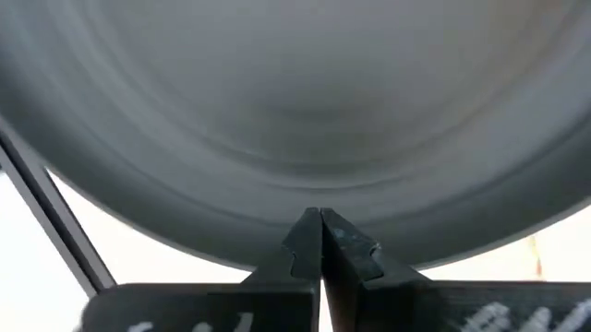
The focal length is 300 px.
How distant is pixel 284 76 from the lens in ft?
0.37

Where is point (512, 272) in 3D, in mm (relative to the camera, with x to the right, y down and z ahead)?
(95, 45, 128)

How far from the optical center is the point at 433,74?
10.9 centimetres

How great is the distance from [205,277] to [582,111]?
16.7cm

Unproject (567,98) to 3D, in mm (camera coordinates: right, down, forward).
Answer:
(96, -24, 103)

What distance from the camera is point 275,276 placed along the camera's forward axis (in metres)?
0.06

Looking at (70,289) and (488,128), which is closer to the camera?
(488,128)

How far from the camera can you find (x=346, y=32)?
4.22 inches

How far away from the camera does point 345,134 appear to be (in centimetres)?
11.8

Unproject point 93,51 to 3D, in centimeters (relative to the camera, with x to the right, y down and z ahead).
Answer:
(-8.0, -4.7, 11.8)

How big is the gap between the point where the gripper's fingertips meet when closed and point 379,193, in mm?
29

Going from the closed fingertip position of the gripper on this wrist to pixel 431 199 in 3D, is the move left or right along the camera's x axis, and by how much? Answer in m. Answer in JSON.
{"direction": "right", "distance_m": 0.045}

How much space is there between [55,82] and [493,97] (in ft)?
0.56

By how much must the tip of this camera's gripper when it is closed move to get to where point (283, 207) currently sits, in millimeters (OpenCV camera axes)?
(-15, -1, 20)

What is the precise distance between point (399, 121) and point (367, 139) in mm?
14

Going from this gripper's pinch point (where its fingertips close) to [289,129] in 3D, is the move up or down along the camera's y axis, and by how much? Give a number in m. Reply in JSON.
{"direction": "up", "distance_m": 0.034}

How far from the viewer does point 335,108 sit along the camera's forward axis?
0.379 feet

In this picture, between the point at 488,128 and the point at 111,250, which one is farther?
the point at 111,250

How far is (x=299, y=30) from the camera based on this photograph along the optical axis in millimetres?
108

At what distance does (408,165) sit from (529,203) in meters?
0.05

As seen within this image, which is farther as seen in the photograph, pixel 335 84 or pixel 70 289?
pixel 70 289

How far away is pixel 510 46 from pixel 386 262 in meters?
0.09

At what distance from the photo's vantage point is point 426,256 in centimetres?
11.7

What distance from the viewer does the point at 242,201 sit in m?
0.13

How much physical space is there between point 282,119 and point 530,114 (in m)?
0.09
